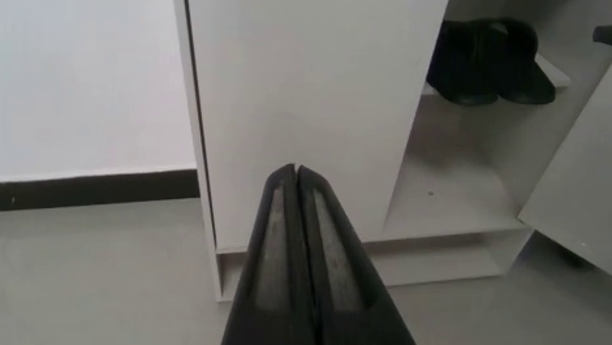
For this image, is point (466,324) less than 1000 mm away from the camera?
Yes.
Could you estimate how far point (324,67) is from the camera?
413 mm.
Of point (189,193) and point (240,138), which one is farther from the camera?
Point (189,193).
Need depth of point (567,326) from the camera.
683 mm.
